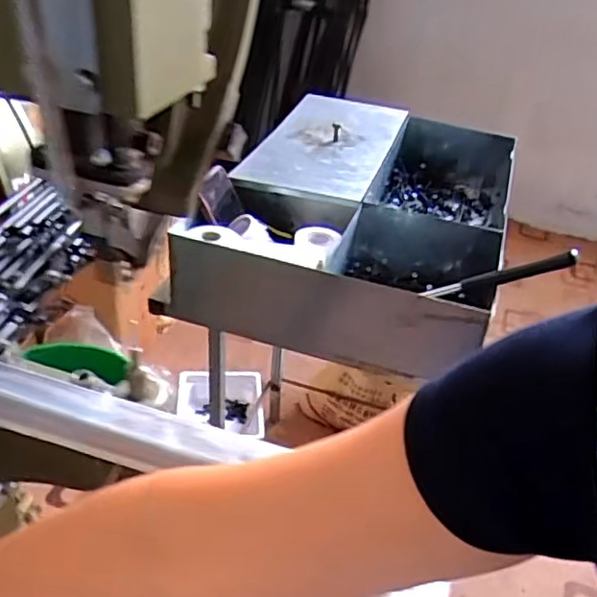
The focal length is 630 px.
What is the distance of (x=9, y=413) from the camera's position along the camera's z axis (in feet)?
1.535

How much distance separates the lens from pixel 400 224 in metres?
0.908

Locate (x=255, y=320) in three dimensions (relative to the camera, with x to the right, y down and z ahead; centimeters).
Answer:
(-5.6, 2.8, 83.2)

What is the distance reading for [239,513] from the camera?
0.283 metres

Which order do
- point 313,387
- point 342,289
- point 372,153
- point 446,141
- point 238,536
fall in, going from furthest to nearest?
point 313,387 > point 446,141 > point 372,153 > point 342,289 > point 238,536

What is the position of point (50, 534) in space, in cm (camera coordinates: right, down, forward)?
(-13.3, 12.6, 33.9)

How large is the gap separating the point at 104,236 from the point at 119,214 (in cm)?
1.9

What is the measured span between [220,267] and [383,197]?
1.529ft

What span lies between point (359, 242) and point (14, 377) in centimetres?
58.4

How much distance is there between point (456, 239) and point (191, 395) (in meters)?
1.117

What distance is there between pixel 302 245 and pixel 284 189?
5.58 inches

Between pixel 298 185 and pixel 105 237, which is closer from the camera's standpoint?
pixel 105 237

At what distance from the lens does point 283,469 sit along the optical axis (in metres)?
0.280

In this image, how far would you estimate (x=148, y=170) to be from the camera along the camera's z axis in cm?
36.6

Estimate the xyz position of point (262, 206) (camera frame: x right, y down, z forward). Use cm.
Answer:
(-5.3, -13.5, 93.9)

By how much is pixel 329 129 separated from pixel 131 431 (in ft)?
2.571

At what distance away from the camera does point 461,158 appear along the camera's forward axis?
1.269 m

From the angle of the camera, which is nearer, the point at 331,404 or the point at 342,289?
the point at 342,289

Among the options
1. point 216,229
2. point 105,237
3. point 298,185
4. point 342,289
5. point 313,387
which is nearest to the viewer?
point 105,237

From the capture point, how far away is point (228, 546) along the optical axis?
283mm

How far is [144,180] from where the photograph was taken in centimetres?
36.0

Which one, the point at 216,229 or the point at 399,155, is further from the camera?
the point at 399,155

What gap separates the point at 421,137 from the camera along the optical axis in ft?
4.143
